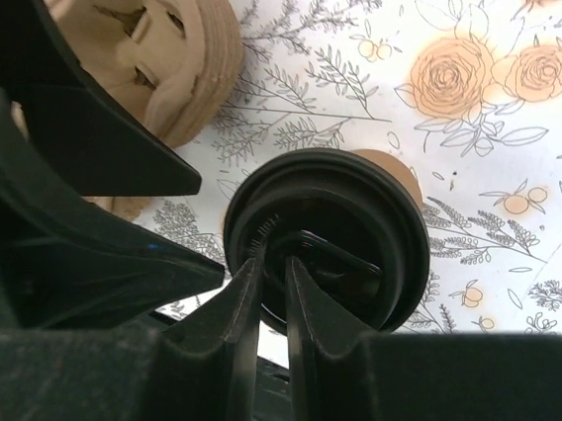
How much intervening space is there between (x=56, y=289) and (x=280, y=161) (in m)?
0.09

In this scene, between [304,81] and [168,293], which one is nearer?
[168,293]

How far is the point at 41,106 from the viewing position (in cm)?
15.4

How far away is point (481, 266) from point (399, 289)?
0.12 m

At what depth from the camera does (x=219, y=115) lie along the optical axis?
278mm

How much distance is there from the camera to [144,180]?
0.649ft

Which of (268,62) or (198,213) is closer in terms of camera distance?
(268,62)

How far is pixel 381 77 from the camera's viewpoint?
0.22 meters

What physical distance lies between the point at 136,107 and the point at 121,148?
7.3cm

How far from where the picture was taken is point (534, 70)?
192 mm

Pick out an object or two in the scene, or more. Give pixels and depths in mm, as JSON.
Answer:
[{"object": "lid", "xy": [355, 237], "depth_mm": 144}]

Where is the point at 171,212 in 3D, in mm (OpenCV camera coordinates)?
(-91, 2, 324)

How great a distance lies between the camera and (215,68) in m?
0.20

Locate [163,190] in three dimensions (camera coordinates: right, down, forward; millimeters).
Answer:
(-62, -11, 206)

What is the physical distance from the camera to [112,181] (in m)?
0.19

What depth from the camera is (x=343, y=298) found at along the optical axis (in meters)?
0.15

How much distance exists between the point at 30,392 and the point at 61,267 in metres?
0.11

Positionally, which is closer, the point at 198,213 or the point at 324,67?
the point at 324,67
